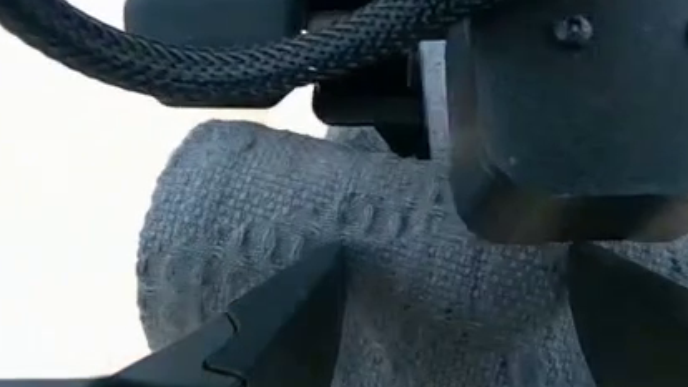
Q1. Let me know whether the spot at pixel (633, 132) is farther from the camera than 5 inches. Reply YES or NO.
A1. NO

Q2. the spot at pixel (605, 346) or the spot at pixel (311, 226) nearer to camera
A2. the spot at pixel (605, 346)

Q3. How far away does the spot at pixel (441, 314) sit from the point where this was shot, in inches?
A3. 4.1 inches

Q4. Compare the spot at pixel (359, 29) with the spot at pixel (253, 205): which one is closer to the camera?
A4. the spot at pixel (359, 29)

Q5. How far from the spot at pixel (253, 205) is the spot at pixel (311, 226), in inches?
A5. 0.5 inches

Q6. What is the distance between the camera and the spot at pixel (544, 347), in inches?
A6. 4.0 inches

